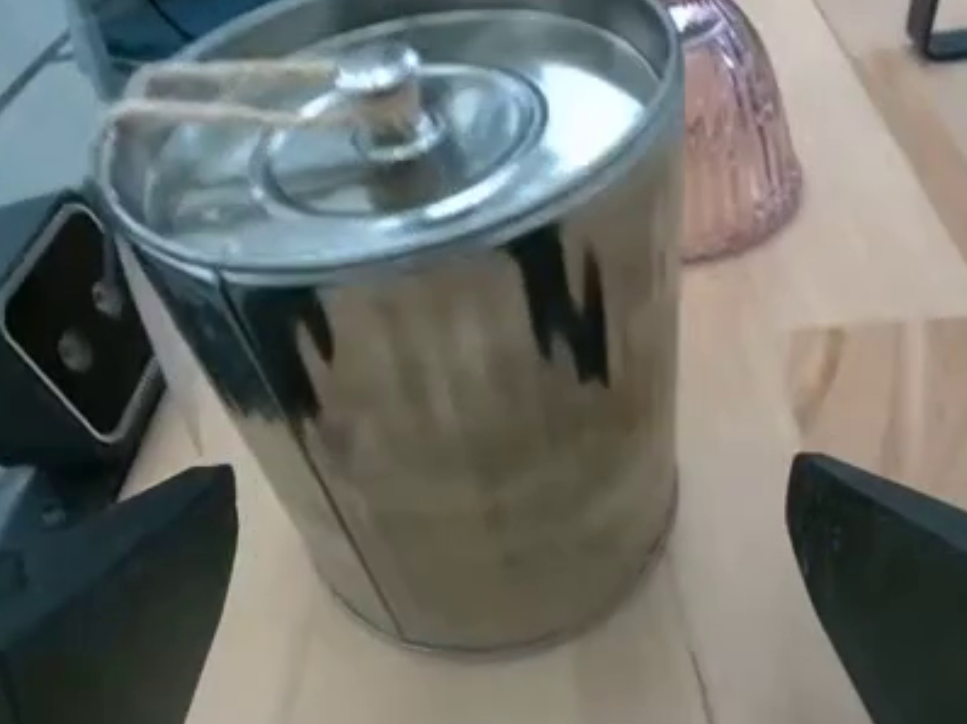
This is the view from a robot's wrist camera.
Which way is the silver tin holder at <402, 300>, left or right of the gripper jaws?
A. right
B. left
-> B.
